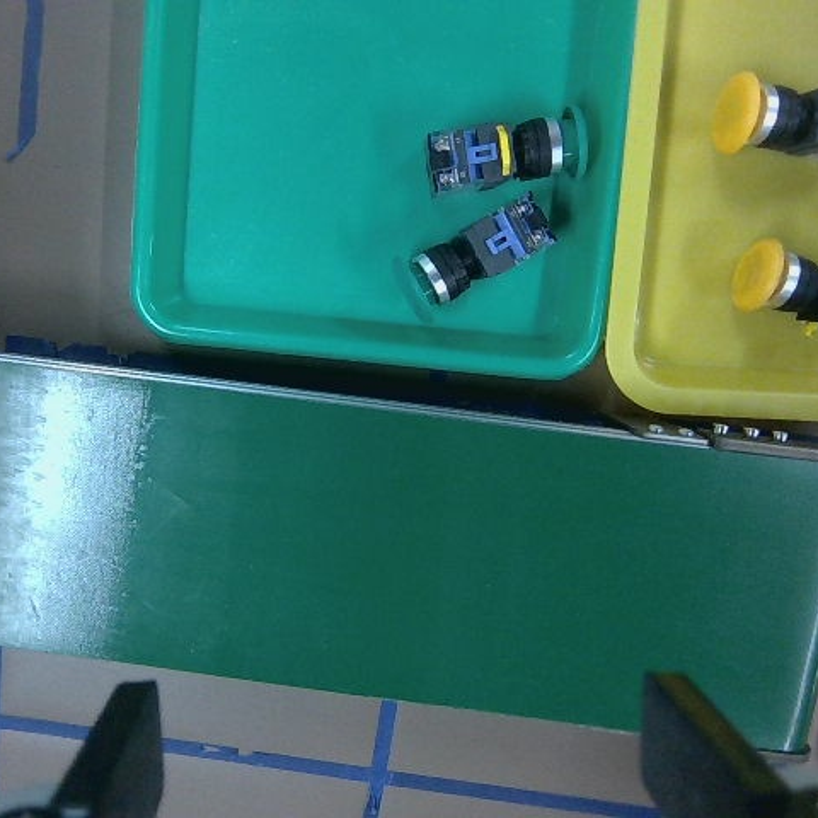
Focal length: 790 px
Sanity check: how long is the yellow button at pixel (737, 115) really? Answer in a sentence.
At its longest, the yellow button at pixel (737, 115) measures roughly 3.7 cm.
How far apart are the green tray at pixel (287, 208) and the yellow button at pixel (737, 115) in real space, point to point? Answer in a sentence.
The straight-line distance between the green tray at pixel (287, 208) and the yellow button at pixel (737, 115) is 23.3 cm.
